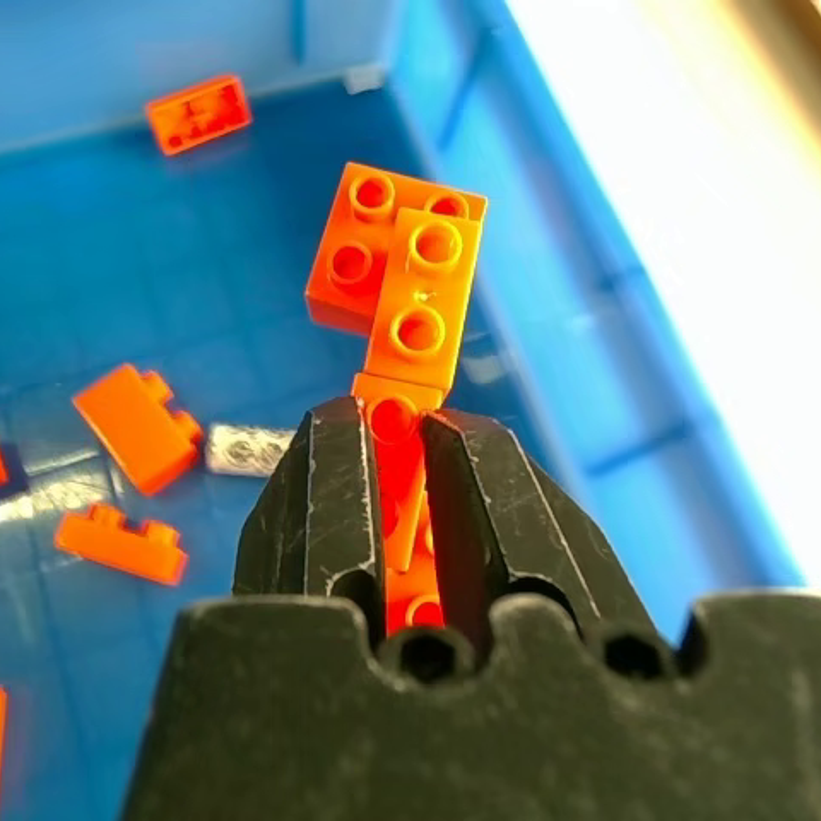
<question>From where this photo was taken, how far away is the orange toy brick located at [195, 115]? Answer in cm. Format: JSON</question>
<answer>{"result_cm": 21.7}</answer>
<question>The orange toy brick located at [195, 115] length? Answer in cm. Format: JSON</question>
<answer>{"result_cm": 3.3}</answer>
